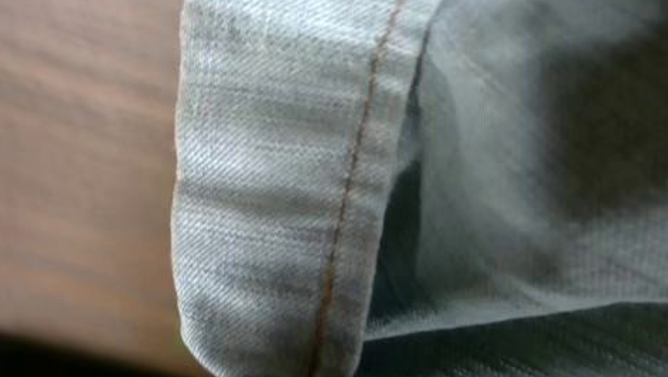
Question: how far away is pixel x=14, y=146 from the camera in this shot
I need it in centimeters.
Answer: 10.7 cm

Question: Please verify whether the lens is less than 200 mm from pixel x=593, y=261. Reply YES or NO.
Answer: YES

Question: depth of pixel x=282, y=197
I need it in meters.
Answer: 0.077 m

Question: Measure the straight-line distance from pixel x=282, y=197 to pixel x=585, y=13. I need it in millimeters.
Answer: 52 mm

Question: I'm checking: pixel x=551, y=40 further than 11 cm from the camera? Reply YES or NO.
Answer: NO

